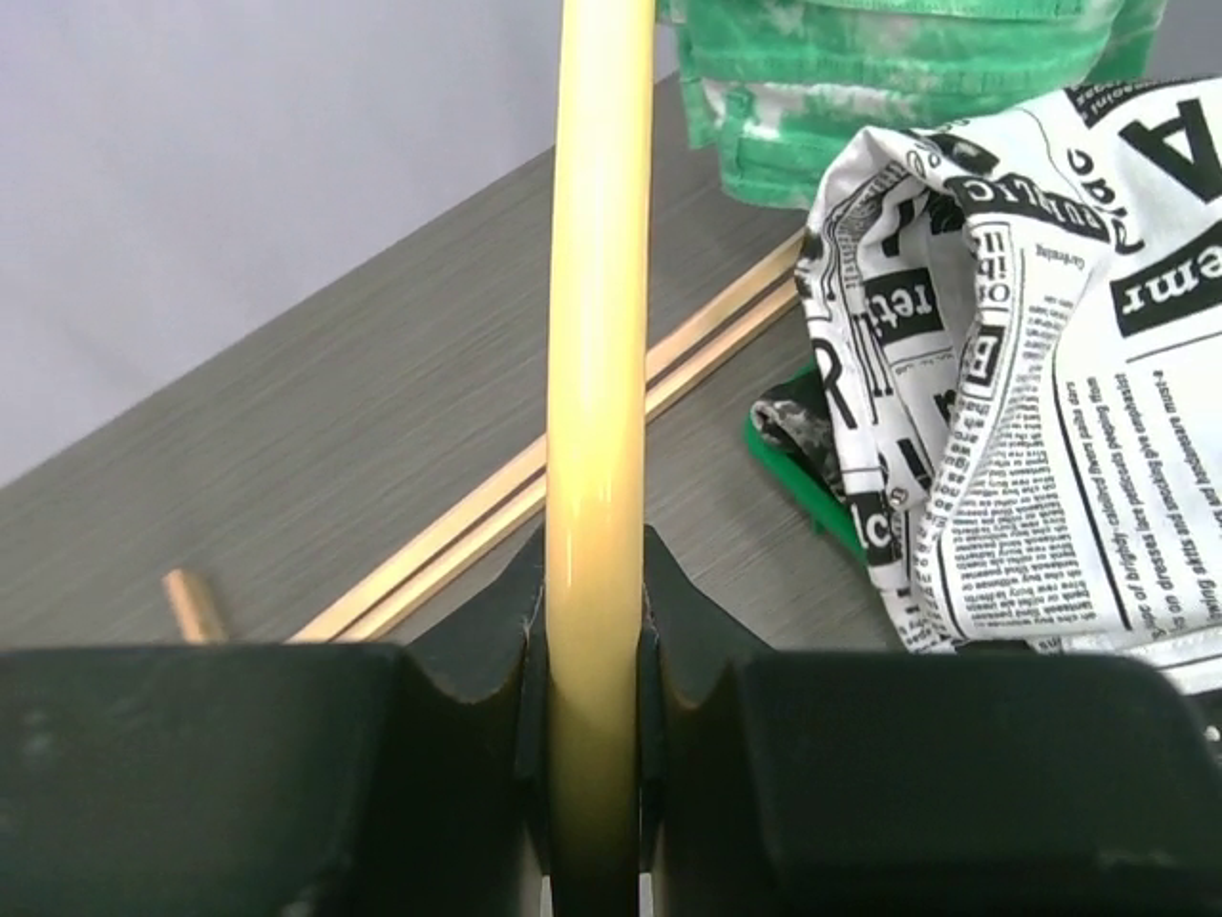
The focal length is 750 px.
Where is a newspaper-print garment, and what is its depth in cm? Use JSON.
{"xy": [1012, 268], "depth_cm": 24.1}
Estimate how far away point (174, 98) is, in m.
0.504
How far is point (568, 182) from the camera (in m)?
0.087
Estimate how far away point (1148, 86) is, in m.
0.301
